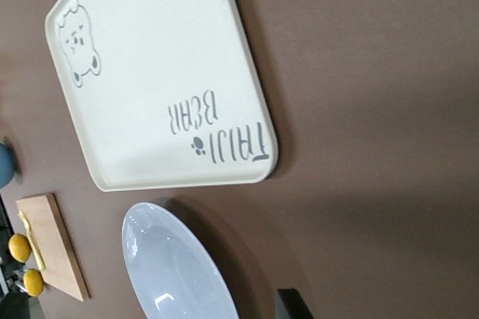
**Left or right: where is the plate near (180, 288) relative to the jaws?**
The answer is right.

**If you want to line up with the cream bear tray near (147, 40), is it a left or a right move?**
Hmm, left.

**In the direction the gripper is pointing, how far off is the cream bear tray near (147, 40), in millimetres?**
About 281 millimetres along the axis.

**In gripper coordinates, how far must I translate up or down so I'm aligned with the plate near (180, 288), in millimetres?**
The gripper's vertical error to the plate near (180, 288), expressed in its own frame, is 154 millimetres down.

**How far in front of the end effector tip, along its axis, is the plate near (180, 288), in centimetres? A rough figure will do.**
About 33 centimetres.

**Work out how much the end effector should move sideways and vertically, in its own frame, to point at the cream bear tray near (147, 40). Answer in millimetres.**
It's 22 millimetres to the left and 134 millimetres up.

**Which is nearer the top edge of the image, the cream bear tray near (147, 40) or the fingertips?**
The cream bear tray near (147, 40) is nearer the top of the image than the fingertips.

